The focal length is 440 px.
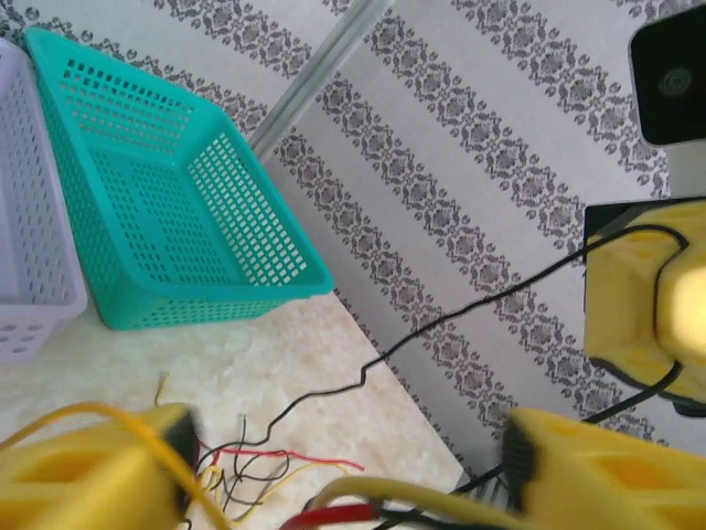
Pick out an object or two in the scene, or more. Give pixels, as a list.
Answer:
- cables [332, 515]

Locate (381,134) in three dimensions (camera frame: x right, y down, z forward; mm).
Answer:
(62, -235, 760)

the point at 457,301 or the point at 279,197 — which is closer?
the point at 279,197

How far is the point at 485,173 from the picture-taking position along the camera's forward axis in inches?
26.80

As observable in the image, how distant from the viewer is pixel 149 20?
1.811 ft

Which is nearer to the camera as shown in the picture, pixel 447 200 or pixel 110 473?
pixel 110 473

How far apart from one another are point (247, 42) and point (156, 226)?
1.126 feet

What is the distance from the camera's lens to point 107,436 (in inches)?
2.95

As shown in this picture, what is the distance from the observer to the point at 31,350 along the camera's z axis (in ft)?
1.026

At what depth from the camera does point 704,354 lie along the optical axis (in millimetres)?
85

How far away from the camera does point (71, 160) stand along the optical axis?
14.92 inches

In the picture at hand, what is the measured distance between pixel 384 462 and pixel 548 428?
0.503 metres

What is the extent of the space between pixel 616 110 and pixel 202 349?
24.37 inches

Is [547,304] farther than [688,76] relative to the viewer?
Yes

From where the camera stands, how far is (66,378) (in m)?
0.339

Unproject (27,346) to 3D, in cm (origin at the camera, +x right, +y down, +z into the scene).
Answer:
(-22.7, 5.5, 30.6)

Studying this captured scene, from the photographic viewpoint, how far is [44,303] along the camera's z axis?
1.072 ft

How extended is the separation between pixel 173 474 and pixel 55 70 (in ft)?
1.776
